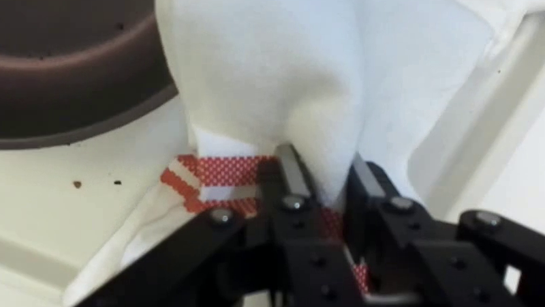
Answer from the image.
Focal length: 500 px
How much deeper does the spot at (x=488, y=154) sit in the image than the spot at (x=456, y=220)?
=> 19.0 cm
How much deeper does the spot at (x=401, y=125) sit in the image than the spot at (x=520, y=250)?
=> 4.6 cm
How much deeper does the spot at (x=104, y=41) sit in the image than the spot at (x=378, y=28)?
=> 13.5 cm
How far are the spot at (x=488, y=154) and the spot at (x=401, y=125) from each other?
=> 17.9 cm
